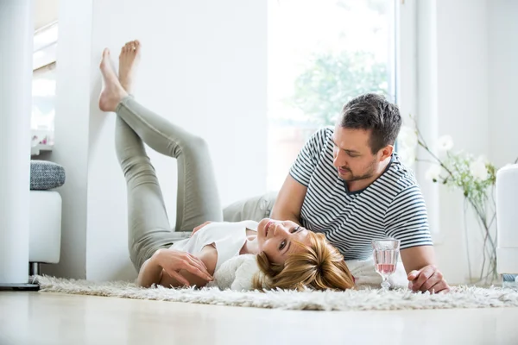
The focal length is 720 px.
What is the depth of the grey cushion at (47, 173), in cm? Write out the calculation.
Endpoints: (30, 175), (65, 175)
Actual size ≈ 13.4 cm
Apparent size = 65 − 30 = 35 px
Distance from the camera = focal length × actual size ÷ apparent size = 720 × 13.4 ÷ 35 = 275.7 cm
